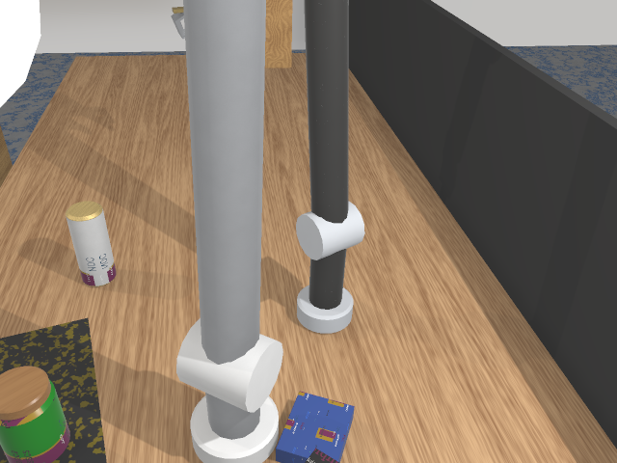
Q: Please tell me the depth of the jar near <31, 417> as seen from the camera. (Unit: millimetres) Leave out the unit.
A: 575
Q: Along the viewing direction, how far away is the can near <91, 243> (millimetres)? Leave out the unit.
A: 828
Q: Does the point at <201, 330> or the box near <314, 429> sit farther from the camera?
A: box near <314, 429>
Q: Of the point at <326, 116> and the point at <80, 63>, which is a longer way from the camera?
A: point at <80, 63>
Q: Quick one: depth of the point at <494, 141> (millimetres)? Leave out the unit.
A: 910
Q: Estimate how far from the lens the point at <303, 271> is. (Unit: millimetres) Leave out the unit.
A: 930
Q: If I'm looking through this camera, how far away is the point at <325, 365> (millimetres)? Leave out the unit.
A: 761
